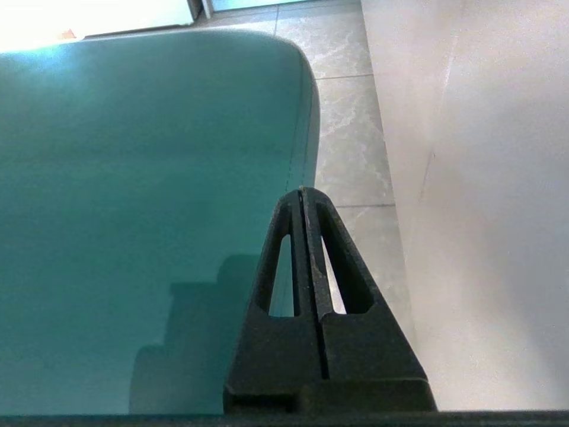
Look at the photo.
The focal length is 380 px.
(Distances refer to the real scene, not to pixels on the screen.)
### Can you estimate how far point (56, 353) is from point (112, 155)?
~119 mm

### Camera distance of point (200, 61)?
~276 mm

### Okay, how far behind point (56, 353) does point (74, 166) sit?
~61 mm

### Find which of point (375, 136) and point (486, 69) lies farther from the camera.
Point (375, 136)

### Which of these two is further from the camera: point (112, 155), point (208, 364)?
Point (112, 155)

